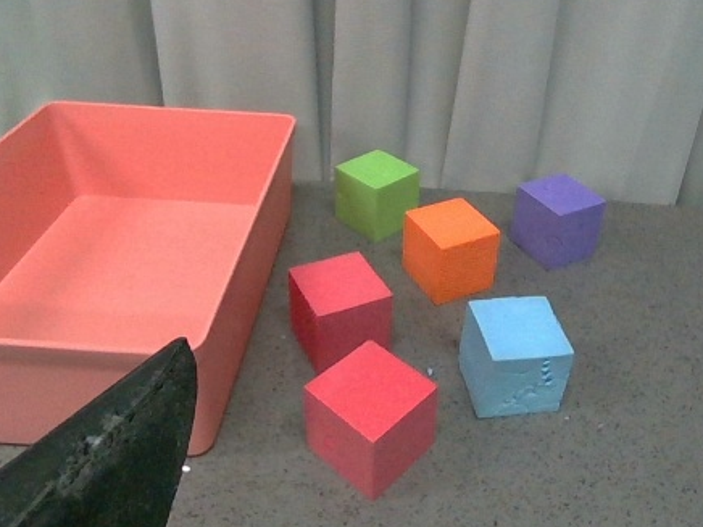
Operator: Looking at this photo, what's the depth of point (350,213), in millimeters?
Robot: 642 mm.
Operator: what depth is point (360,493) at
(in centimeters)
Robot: I'd estimate 40 cm.
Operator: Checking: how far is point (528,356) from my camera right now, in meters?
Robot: That's 0.42 m.
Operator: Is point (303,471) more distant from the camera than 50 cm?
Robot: No.
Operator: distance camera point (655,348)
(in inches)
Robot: That's 20 in.
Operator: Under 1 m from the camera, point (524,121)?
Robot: Yes.
